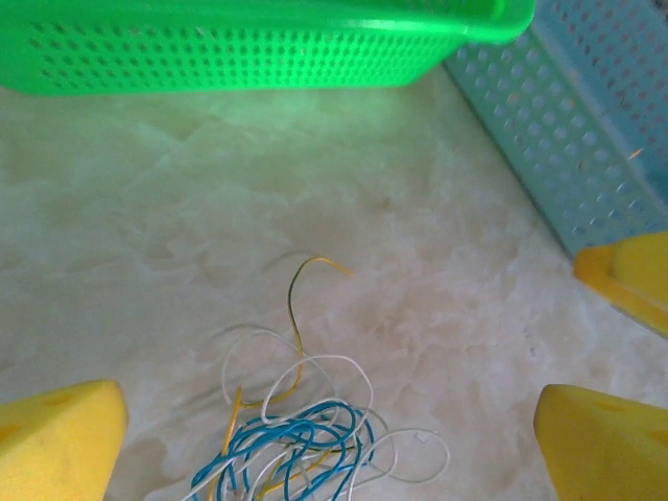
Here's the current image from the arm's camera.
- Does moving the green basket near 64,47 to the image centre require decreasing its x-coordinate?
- No
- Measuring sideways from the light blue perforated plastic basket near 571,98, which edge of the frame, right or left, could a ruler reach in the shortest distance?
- Right
